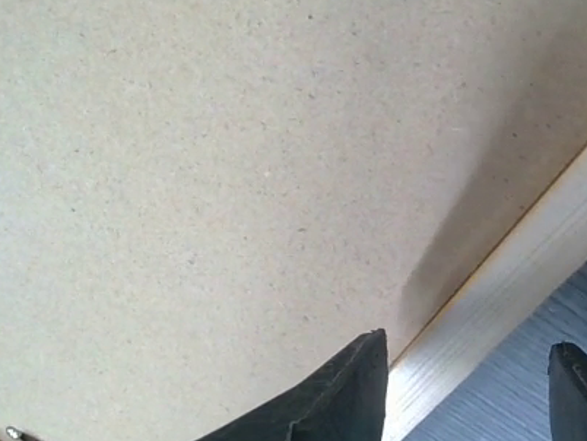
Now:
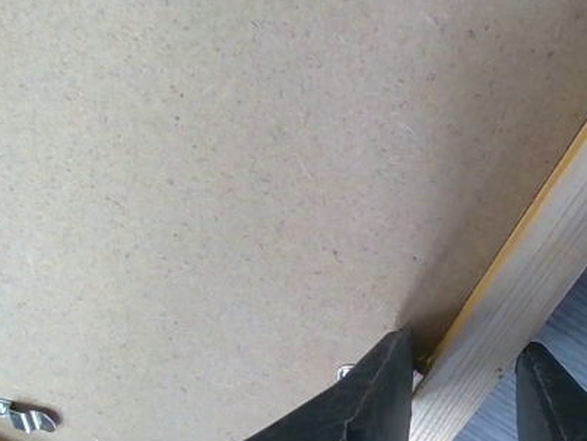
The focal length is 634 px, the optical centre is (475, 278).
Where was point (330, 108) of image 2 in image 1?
[338, 243]
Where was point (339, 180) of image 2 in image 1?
[351, 295]
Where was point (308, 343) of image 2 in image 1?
hidden
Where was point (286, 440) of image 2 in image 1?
on the gripper
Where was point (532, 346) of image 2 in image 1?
on the gripper
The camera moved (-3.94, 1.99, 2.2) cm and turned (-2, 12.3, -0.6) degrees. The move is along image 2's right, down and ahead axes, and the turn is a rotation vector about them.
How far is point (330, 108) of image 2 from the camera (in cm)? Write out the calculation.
Match in image 1: (338, 243)
Lens distortion: small
Without the rotation = (338, 243) rotated by (2, -12.3, 0.6) degrees = (186, 215)
Shift in x = 186 - 330 = -144 px
Pixels from centre = 186 - 475 = -289 px
Depth = (focal length * move right - pixels from centre * move ahead) / shift = (634 * (-3.94) - (-289) * 2.2) / (-144) = (-2497.96 - (-635.8)) / (-144) = -1862.16 / (-144) = 12.9 cm
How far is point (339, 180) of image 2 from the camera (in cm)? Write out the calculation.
Match in image 1: (351, 295)
Lens distortion: small
Without the rotation = (351, 295) rotated by (2, -12.3, 0.6) degrees = (201, 271)
Shift in x = 201 - 339 = -138 px
Pixels from centre = 201 - 475 = -274 px
Depth = (focal length * move right - pixels from centre * move ahead) / shift = (634 * (-3.94) - (-274) * 2.2) / (-138) = (-2497.96 - (-602.8)) / (-138) = -1895.16 / (-138) = 13.7 cm
